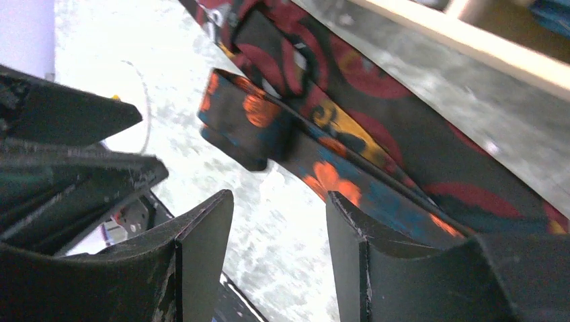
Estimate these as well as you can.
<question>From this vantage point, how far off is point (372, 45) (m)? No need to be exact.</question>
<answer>It's about 0.17 m away.</answer>
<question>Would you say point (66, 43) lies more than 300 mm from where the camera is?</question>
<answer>Yes.</answer>
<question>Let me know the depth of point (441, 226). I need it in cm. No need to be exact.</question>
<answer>Somewhere near 15 cm.</answer>
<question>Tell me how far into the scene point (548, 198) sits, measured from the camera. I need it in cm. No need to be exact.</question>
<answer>About 14 cm.</answer>
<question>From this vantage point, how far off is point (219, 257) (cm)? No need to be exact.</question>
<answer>12 cm or so.</answer>
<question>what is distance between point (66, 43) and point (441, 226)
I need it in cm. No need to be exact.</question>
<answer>About 58 cm, straight-line.</answer>
